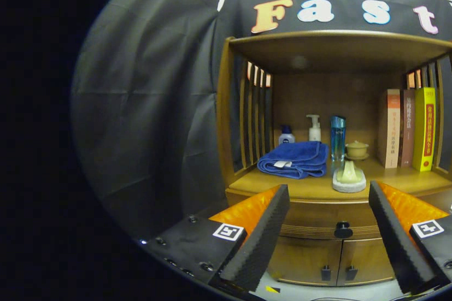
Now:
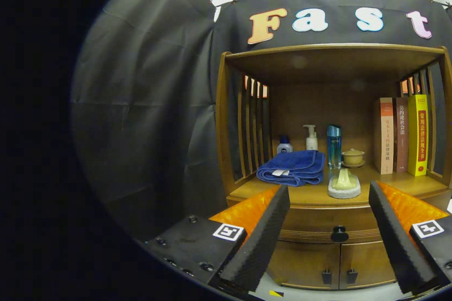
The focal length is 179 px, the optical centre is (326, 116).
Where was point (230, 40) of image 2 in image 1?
[233, 29]
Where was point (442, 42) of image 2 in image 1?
[450, 37]
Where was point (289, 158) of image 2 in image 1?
[292, 149]
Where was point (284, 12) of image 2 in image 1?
[289, 2]
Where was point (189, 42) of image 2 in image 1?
[191, 31]
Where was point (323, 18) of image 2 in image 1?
[329, 9]
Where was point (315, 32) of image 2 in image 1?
[321, 23]
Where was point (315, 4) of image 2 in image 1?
out of view
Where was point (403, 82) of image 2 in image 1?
[410, 75]
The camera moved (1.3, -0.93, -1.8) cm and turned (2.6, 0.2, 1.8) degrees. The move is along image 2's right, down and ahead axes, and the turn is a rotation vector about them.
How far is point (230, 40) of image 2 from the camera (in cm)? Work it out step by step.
Match in image 1: (233, 29)
Lens distortion: too large to triangulate
Depth by eye ≈ 104.6 cm
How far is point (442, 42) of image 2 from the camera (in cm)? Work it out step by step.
Match in image 1: (450, 37)
Lens distortion: too large to triangulate
Depth by eye ≈ 98.2 cm
